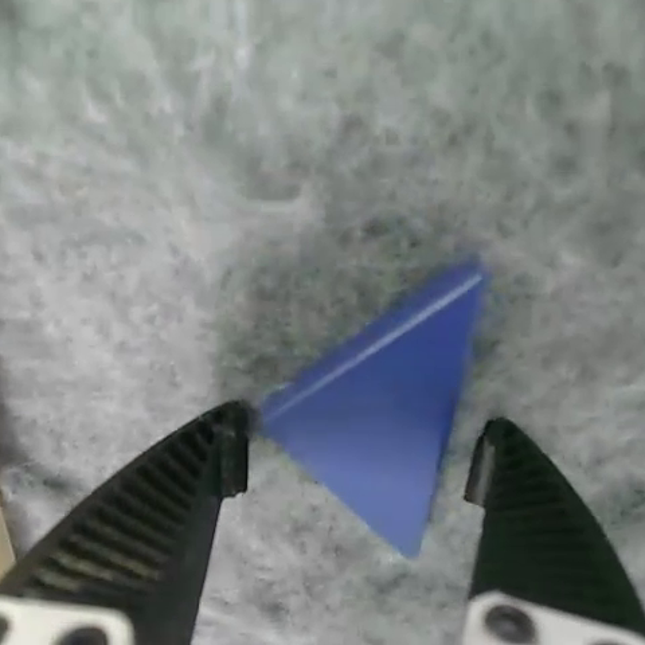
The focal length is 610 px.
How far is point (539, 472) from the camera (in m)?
0.100
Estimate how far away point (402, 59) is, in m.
0.084
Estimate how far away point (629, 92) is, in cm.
8.4
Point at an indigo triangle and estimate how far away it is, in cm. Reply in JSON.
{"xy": [393, 390], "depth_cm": 11.1}
